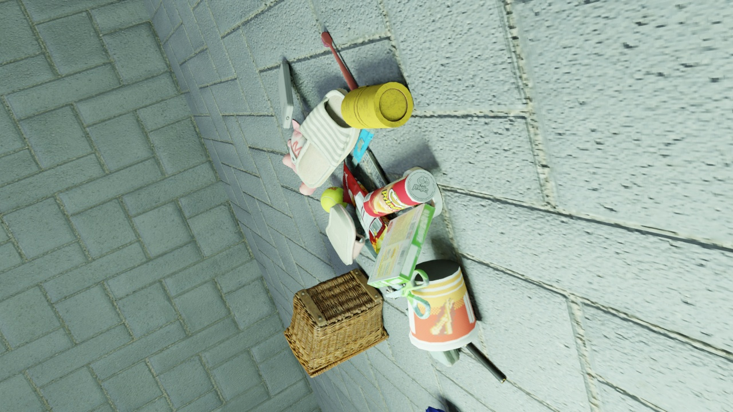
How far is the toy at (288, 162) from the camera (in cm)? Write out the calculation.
Endpoints: (291, 120), (310, 195)
True span ≈ 18.5 cm
Span in the image = √((310 − 291)² + (195 − 120)²) = 77 px
Focal length ≈ 530 px
Depth = focal length × true span / span in the image = 530 × 18.5 / 77 = 127.3 cm
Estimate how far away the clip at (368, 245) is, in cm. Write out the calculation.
Endpoints: (354, 219), (374, 259)
True span ≈ 10.3 cm
Span in the image = √((374 − 354)² + (259 − 219)²) = 45 px
Depth = focal length × true span / span in the image = 530 × 10.3 / 45 = 121.3 cm
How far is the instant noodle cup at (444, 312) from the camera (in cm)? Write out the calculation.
Endpoints: (442, 259), (442, 351)
True span ≈ 16.1 cm
Span in the image = 351 − 259 = 92 px
Depth = focal length × true span / span in the image = 530 × 16.1 / 92 = 92.8 cm
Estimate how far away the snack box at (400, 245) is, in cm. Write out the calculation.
Endpoints: (417, 206), (388, 286)
True span ≈ 14.8 cm
Span in the image = √((417 − 388)² + (286 − 206)²) = 85 px
Depth = focal length × true span / span in the image = 530 × 14.8 / 85 = 92.3 cm
